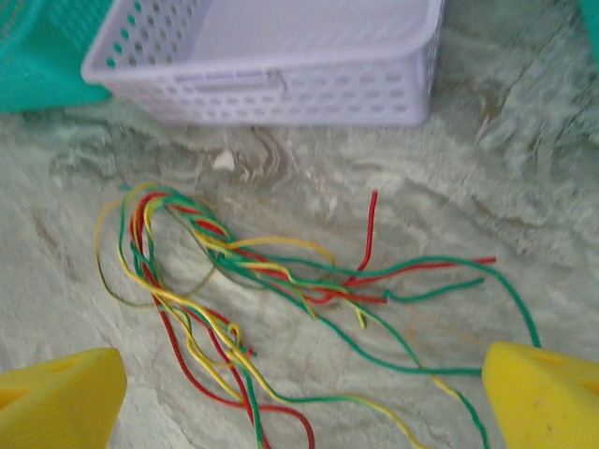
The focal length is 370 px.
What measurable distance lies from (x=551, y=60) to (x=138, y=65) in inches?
11.95

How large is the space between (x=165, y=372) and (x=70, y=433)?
0.633 feet

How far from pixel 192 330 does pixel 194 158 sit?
14.5cm

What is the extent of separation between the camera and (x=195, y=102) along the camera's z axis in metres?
0.28

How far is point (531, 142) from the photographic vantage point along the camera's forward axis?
218mm

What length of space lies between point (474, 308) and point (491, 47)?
18.0cm

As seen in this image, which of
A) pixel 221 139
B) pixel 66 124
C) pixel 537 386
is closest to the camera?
pixel 537 386

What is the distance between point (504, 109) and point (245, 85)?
0.17m

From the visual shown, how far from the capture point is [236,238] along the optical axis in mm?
269

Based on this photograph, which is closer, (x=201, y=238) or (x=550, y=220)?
(x=550, y=220)

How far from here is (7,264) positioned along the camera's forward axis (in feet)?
1.17

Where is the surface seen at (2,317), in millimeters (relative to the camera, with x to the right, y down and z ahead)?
(-273, 85, 331)

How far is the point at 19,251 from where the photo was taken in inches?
14.03

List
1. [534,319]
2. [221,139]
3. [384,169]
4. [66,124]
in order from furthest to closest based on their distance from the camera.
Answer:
[66,124], [221,139], [384,169], [534,319]

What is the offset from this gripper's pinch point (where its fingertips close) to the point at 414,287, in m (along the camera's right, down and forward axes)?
(0.065, 0.001, 0.120)

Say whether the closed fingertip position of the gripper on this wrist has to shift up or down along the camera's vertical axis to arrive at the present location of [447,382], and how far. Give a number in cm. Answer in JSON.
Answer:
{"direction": "down", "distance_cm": 4.7}

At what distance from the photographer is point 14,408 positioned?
2.54 inches

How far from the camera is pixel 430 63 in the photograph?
0.21 m

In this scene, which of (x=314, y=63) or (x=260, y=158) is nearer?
(x=314, y=63)

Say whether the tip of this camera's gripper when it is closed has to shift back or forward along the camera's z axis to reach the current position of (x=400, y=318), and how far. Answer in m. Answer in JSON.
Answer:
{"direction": "forward", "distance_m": 0.117}

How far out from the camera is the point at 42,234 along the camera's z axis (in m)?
0.35

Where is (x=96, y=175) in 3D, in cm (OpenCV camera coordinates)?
(-19.9, -4.8, 35.4)

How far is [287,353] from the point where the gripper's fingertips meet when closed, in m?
0.14

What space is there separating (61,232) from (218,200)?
0.17 meters

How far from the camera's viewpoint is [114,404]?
3.56 inches

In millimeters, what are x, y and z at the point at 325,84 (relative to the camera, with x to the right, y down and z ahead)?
(15, -86, 224)

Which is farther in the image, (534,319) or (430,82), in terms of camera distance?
(430,82)
